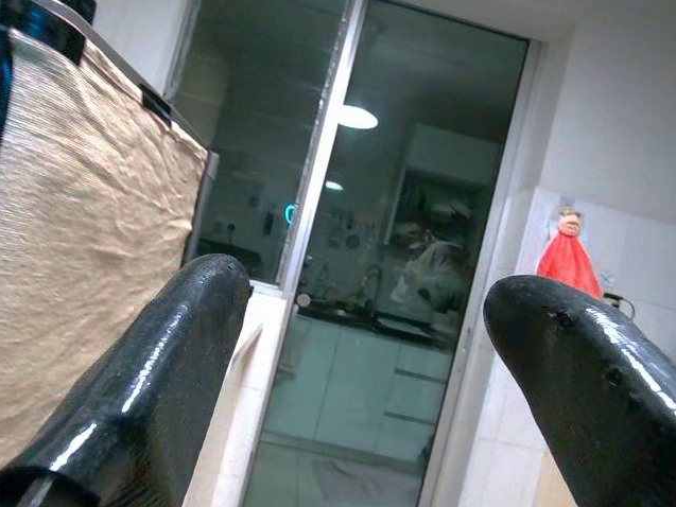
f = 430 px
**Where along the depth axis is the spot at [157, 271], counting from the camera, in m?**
0.460 metres

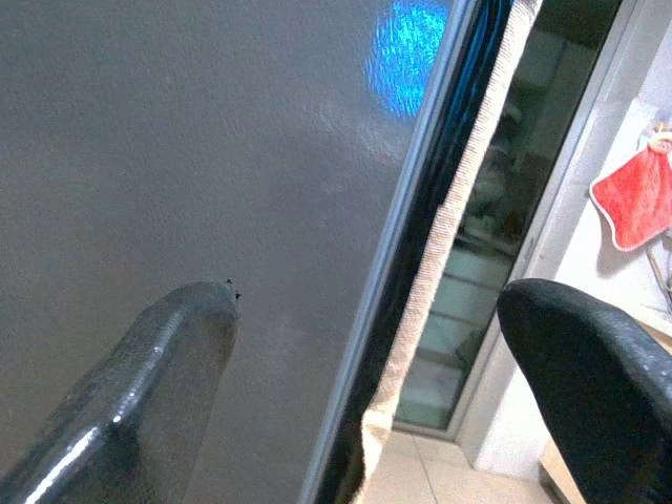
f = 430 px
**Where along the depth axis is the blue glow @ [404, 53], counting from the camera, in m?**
0.229 metres

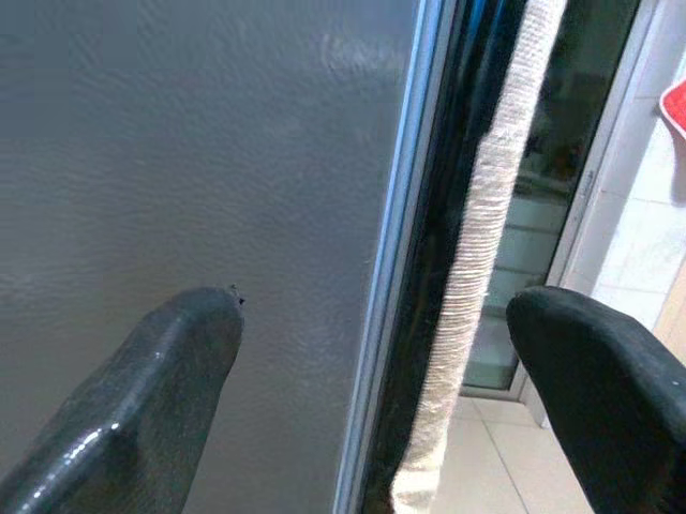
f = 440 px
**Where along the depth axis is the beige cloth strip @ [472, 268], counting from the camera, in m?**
0.152 metres

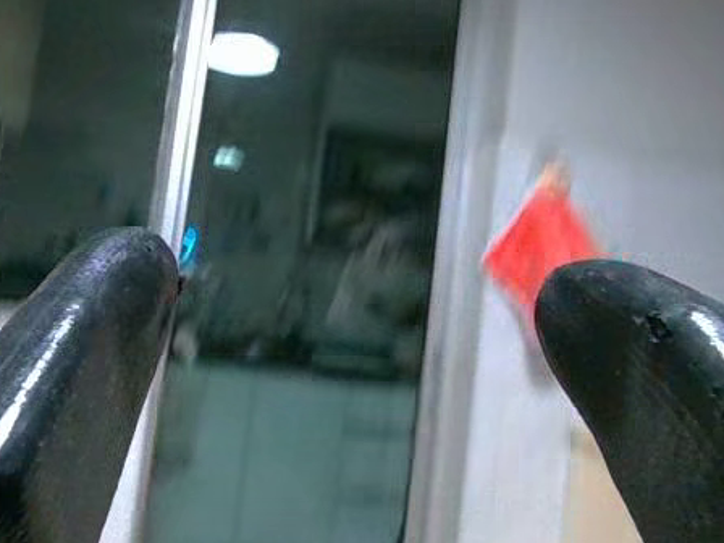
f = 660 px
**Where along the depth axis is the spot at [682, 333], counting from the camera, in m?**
0.076 metres

